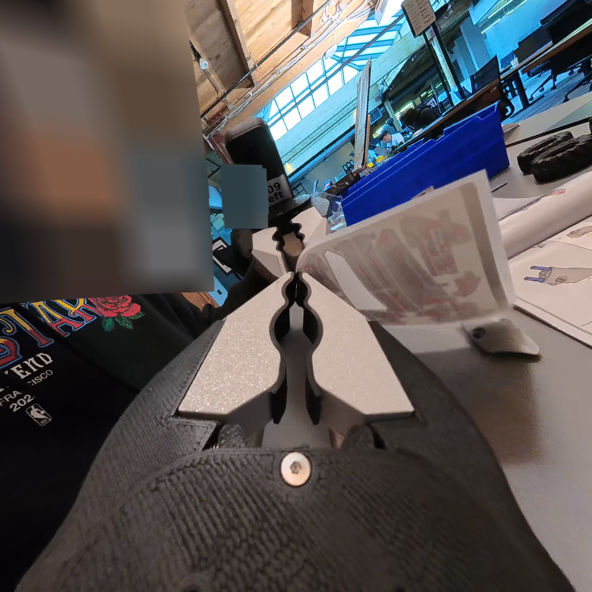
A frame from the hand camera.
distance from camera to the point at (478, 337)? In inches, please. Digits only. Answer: 6.5
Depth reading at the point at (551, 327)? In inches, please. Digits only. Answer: 6.0
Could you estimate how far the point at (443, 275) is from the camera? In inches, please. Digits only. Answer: 4.6
